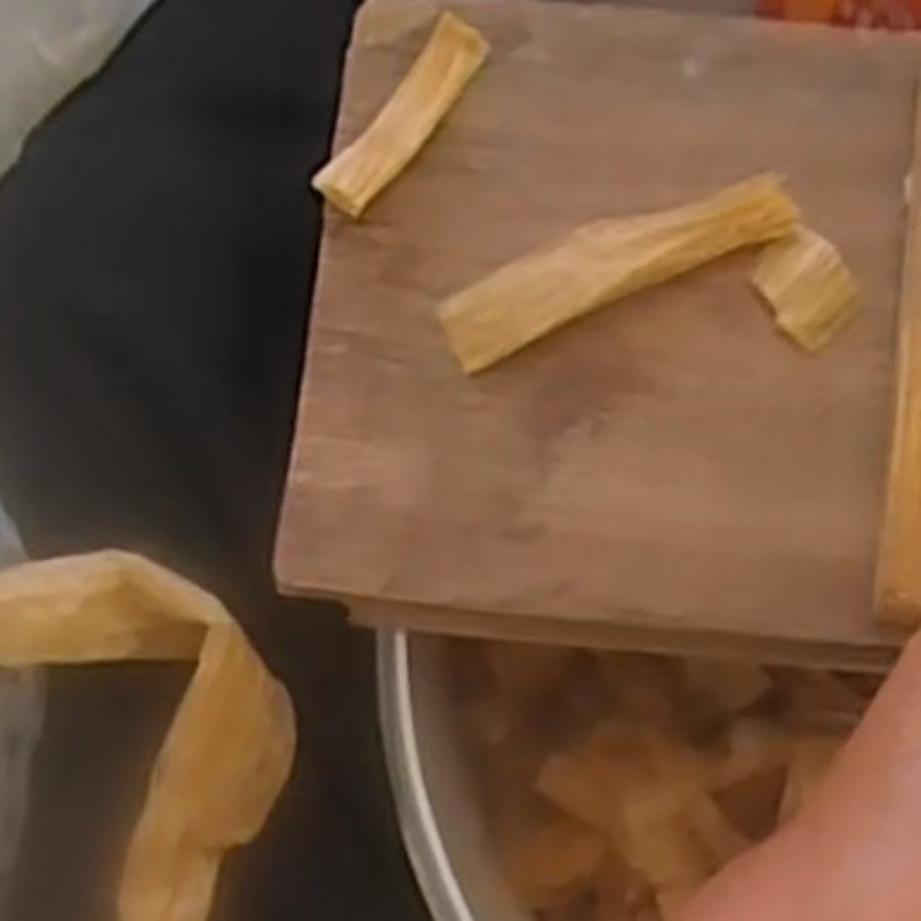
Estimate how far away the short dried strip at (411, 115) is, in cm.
38.1
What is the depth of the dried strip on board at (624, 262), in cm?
37.1
